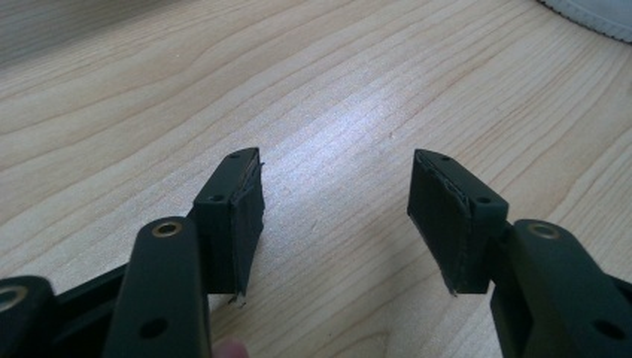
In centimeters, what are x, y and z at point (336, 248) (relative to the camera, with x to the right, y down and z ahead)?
(0.7, 2.4, 11.1)

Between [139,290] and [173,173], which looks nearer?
[139,290]

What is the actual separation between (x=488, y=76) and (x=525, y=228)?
0.358 ft

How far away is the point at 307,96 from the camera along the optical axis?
0.436 feet

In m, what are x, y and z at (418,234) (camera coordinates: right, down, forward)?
(0.038, 0.021, 0.118)

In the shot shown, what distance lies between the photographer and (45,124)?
110mm

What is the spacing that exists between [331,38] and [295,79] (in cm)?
3.0

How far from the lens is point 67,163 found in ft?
0.351

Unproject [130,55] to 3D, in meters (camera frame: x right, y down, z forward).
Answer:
(-0.072, -0.048, 0.126)

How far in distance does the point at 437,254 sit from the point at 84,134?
0.122 metres

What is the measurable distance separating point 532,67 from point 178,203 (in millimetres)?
177

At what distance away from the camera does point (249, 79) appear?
0.131 meters

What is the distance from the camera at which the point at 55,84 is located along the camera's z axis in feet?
0.382

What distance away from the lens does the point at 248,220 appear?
0.263ft

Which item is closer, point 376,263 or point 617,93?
point 376,263

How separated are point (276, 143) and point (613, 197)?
14.6 centimetres

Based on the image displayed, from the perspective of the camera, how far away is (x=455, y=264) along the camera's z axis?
8.0cm

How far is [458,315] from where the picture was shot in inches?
4.30

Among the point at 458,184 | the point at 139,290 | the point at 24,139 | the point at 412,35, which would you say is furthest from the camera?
the point at 412,35

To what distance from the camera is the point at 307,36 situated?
14.5 cm

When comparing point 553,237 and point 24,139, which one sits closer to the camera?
point 553,237

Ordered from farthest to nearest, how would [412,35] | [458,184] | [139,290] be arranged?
[412,35], [458,184], [139,290]

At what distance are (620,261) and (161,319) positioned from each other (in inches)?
6.52
